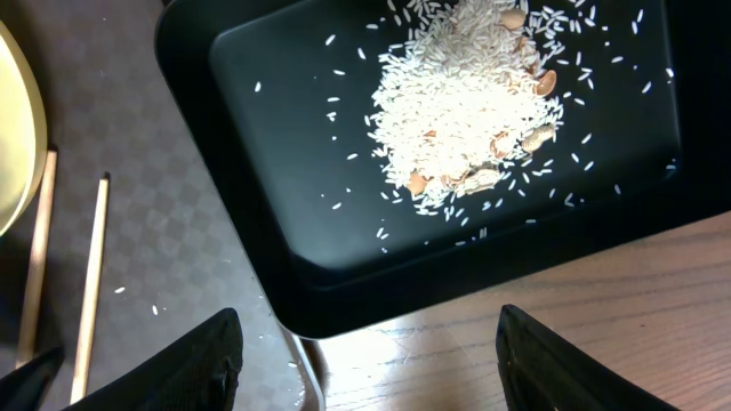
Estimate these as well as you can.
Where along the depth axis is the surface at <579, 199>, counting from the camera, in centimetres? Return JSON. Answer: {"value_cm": 23.1}
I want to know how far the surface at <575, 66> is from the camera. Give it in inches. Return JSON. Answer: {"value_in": 8.2}
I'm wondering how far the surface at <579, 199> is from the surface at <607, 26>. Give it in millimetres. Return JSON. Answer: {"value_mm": 99}
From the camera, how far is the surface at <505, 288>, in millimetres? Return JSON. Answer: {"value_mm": 248}
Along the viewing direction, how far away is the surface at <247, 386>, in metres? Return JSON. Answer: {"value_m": 0.263}
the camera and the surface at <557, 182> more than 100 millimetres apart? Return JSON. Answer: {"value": true}
